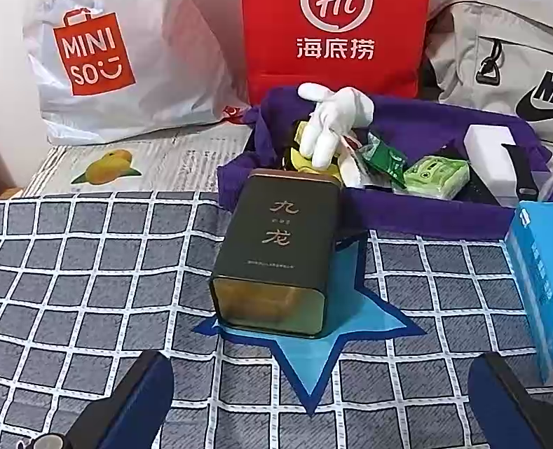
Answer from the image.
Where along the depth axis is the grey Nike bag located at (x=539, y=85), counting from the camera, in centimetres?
The grey Nike bag located at (x=539, y=85) sits about 47.2 cm away.
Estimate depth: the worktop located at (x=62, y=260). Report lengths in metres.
The depth is 0.374 m.
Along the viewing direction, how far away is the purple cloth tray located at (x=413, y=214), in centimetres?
I'd estimate 37.5 cm.
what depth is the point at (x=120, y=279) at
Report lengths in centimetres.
35.8 cm or so.
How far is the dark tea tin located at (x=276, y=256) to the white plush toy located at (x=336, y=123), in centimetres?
Roughly 16.5 cm in a straight line.
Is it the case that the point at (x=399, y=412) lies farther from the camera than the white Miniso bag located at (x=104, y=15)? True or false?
False.
